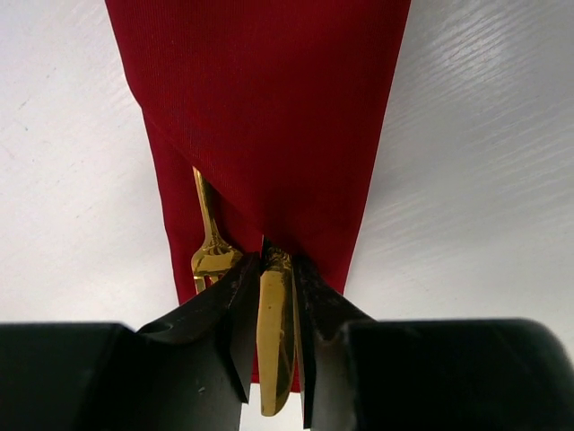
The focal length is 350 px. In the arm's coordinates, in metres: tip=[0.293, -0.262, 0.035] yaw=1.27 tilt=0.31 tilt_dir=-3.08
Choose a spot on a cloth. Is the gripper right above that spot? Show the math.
Cloth: pixel (264, 94)
Going straight down, the gripper lands at: (275, 258)
Offset right in the image ~ -0.003 m
Offset up in the image ~ 0.067 m
Image right, in the arm's axes = (cos(yaw), sin(yaw)) = (cos(1.27), sin(1.27)) = (0.296, 0.955)
Image up, in the arm's axes = (-sin(yaw), cos(yaw)) = (-0.955, 0.296)
Move = offset right * image right + offset up * image up = -0.003 * (0.296, 0.955) + 0.067 * (-0.955, 0.296) = (-0.065, 0.017) m
New position = tip + move = (0.293, -0.262) + (-0.065, 0.017) = (0.228, -0.245) m
Length of the move = sqrt((-0.065)**2 + 0.017**2) = 0.067 m
Lined up (within 0.02 m)? 0.067 >= 0.02, so no
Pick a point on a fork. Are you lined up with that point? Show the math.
Fork: pixel (216, 256)
Going straight down, the gripper lands at: (275, 258)
Offset right in the image ~ -0.025 m
Offset up in the image ~ 0.001 m
Image right, in the arm's axes = (cos(yaw), sin(yaw)) = (cos(1.27), sin(1.27)) = (0.296, 0.955)
Image up, in the arm's axes = (-sin(yaw), cos(yaw)) = (-0.955, 0.296)
Move = offset right * image right + offset up * image up = -0.025 * (0.296, 0.955) + 0.001 * (-0.955, 0.296) = (-0.008, -0.024) m
New position = tip + move = (0.293, -0.262) + (-0.008, -0.024) = (0.285, -0.286) m
Length of the move = sqrt((-0.008)**2 + (-0.024)**2) = 0.025 m
Lined up (within 0.02 m)? 0.025 >= 0.02, so no
